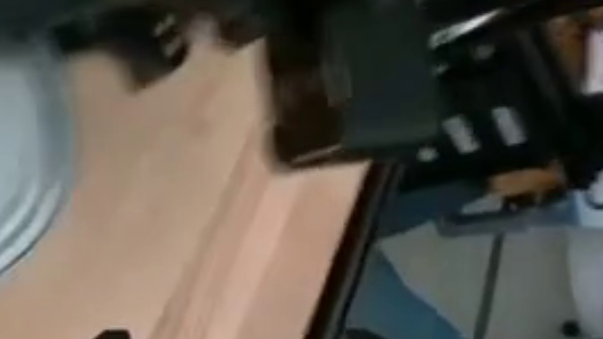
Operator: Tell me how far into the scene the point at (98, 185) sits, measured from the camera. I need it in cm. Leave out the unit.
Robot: 29.6
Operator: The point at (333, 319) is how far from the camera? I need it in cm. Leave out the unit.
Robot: 41.1
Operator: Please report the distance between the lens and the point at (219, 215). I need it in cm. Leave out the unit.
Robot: 35.3
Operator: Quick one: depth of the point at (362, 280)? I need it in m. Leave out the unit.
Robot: 0.433
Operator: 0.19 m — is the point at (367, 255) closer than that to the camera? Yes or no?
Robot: No.
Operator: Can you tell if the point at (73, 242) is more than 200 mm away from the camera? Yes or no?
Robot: Yes.
